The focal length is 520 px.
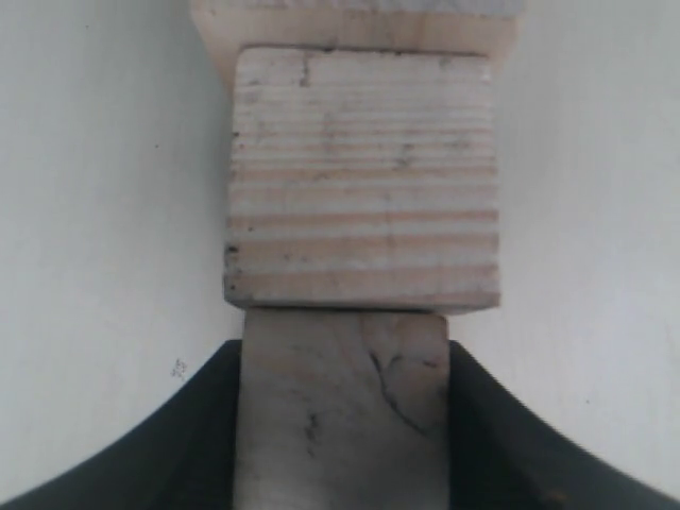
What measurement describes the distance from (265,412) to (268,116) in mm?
53

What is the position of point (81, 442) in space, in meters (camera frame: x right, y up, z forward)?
(-0.064, -0.052, 0.132)

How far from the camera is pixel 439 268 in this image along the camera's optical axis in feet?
0.29

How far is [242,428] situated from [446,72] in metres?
0.07

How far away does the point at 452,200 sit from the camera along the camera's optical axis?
0.295ft

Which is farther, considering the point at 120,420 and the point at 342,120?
the point at 120,420

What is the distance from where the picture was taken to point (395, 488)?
92 mm

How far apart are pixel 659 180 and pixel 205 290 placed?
128 mm

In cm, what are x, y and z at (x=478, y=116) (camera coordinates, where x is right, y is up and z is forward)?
(2.5, 2.1, 9.3)

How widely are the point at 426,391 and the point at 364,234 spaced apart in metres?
0.03

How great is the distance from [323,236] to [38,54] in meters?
0.12

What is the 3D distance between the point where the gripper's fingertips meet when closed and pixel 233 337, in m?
0.03

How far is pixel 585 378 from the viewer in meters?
0.14

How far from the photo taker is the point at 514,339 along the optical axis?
0.14m

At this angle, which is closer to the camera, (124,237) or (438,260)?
(438,260)

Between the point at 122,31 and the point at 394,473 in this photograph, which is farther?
the point at 122,31

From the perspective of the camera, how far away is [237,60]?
9.4 centimetres

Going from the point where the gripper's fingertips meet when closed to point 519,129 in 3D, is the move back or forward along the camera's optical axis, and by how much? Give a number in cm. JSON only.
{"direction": "forward", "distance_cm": 2.9}

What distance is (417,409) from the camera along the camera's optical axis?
0.09 metres

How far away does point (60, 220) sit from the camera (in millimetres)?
142

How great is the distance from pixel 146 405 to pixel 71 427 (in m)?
0.02

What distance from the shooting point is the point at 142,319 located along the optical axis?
5.40 inches

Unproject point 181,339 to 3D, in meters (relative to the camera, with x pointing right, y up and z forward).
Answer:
(-0.041, -0.027, 0.136)

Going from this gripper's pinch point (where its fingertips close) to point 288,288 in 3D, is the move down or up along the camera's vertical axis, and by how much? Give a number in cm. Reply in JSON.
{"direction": "up", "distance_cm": 2.3}

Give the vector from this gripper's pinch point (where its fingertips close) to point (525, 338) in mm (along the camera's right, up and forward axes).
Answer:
(49, 5, 18)
